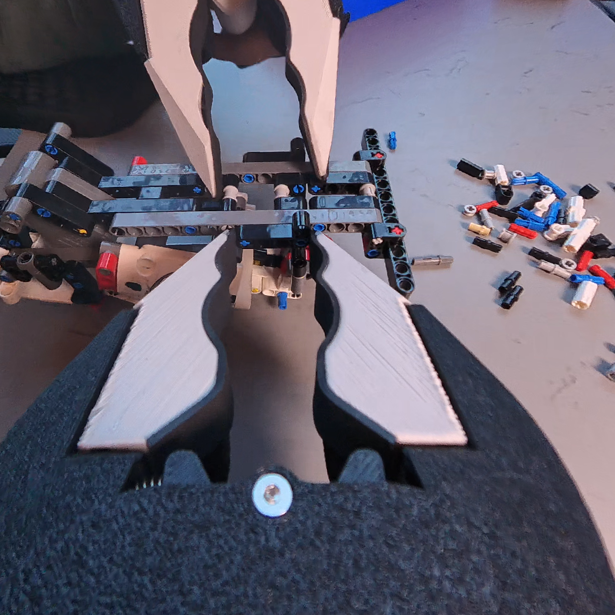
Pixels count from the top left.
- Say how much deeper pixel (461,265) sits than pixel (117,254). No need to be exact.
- 3 inches
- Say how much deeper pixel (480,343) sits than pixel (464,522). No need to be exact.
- 6 inches
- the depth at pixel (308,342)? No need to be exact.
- 8 inches
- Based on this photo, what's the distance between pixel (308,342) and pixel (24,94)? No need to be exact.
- 13 inches
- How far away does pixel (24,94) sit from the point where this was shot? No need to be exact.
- 11 inches
